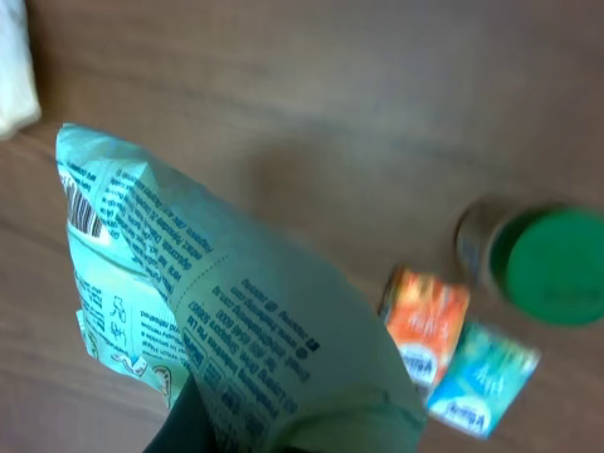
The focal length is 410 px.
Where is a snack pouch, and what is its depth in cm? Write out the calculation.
Position in the image: (495, 364)
Opposite edges: (459, 428), (505, 337)
Span in pixels = √((505 − 459)² + (428 − 337)²) = 102 px
True span ≈ 7.5 cm
Depth = focal length × true span / span in pixels = 410 × 7.5 / 102 = 30.1 cm
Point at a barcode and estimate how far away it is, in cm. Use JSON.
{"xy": [83, 218], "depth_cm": 11.2}
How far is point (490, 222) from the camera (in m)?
0.262
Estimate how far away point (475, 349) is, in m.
0.293
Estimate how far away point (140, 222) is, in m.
0.094
